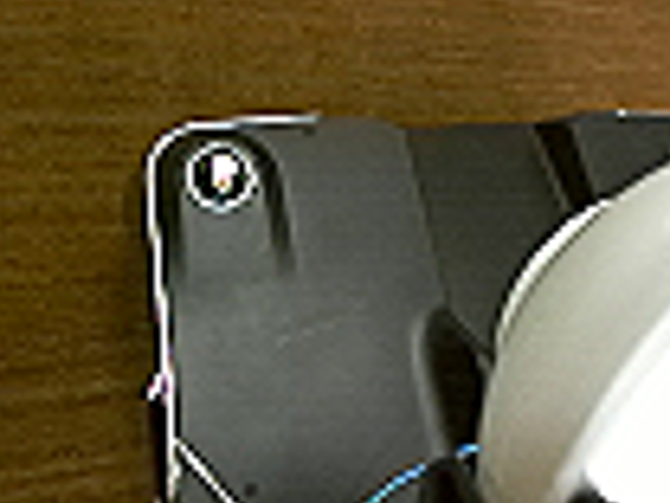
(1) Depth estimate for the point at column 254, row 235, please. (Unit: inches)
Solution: Around 18.7 inches.
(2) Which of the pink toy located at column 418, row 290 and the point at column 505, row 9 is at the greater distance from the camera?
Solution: Not in view.
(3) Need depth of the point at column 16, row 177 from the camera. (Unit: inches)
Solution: Around 24.2 inches.
